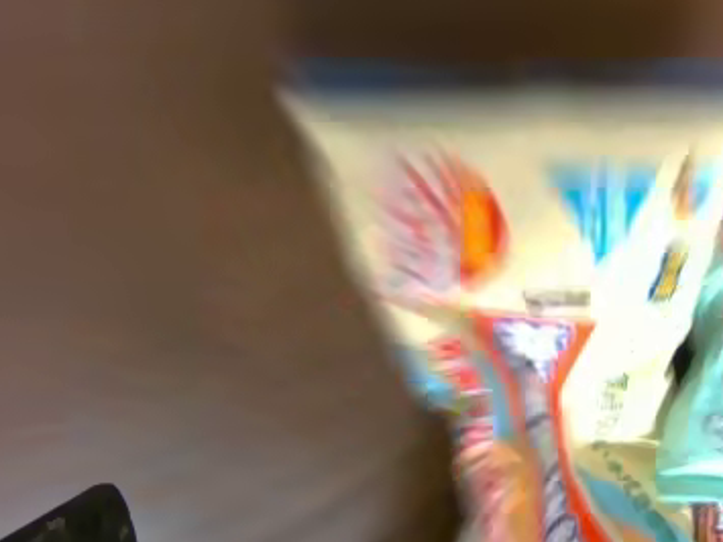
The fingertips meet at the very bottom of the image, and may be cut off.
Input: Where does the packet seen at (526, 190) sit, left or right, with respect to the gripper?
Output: right
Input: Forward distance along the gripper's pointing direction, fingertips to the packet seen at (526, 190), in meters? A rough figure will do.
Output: 0.11 m
